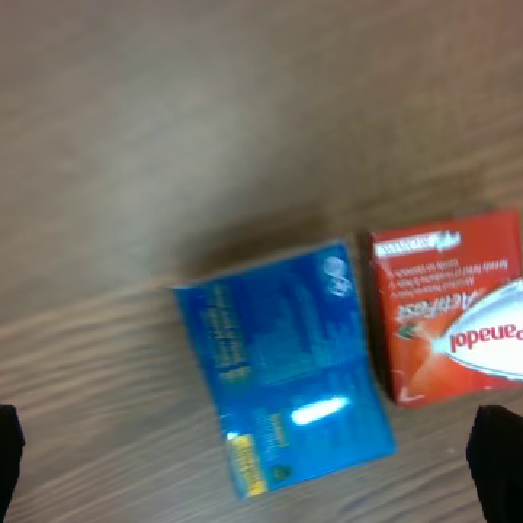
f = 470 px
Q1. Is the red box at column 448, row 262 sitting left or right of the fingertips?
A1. Right.

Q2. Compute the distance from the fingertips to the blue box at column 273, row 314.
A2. Approximately 12.1 cm.

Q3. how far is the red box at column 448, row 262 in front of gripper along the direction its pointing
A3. 12.4 cm ahead.

